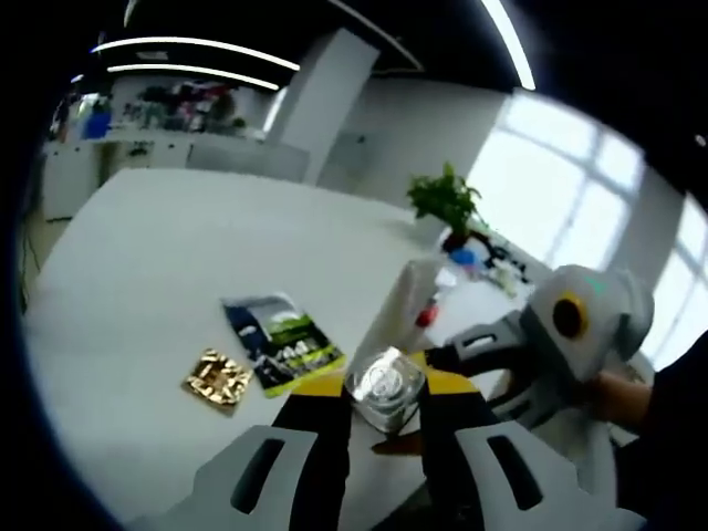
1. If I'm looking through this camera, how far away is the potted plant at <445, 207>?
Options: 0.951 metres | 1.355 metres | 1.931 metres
0.951 metres
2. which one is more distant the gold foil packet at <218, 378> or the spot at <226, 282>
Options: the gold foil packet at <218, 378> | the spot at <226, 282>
the spot at <226, 282>
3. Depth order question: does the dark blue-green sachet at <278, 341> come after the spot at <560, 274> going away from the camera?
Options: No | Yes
Yes
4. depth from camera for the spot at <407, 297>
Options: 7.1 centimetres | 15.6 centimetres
15.6 centimetres
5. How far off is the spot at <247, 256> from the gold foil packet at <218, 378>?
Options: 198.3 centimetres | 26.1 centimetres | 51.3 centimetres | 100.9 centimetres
26.1 centimetres
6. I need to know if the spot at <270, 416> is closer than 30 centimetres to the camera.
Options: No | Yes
Yes
